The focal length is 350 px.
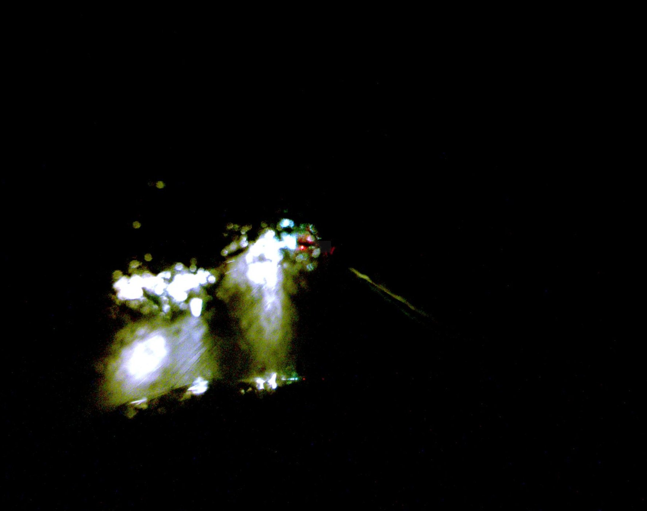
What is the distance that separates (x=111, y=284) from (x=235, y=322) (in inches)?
287

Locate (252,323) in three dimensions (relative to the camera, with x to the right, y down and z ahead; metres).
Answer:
(-1.35, 1.28, 6.76)

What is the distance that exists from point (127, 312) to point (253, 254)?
21.7 metres

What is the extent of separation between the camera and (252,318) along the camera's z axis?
276 inches

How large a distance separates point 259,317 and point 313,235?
20.0m

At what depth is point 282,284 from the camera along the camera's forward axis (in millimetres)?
12218

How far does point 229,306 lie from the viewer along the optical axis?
27.1ft

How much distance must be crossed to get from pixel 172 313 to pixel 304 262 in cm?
1852

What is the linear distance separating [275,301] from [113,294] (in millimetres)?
5155

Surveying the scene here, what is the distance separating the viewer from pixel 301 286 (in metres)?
11.7

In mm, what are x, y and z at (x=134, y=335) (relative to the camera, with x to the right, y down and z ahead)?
(-3134, 1321, 5805)

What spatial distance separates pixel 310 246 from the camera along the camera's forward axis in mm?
27073

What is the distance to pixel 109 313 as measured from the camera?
7708 millimetres

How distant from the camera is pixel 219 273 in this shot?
9.86m

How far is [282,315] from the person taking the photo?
7.34m

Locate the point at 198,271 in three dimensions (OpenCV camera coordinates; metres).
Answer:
(-3.25, 0.40, 9.05)

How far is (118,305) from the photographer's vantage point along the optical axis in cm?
864

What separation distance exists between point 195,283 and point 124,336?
11.0 feet
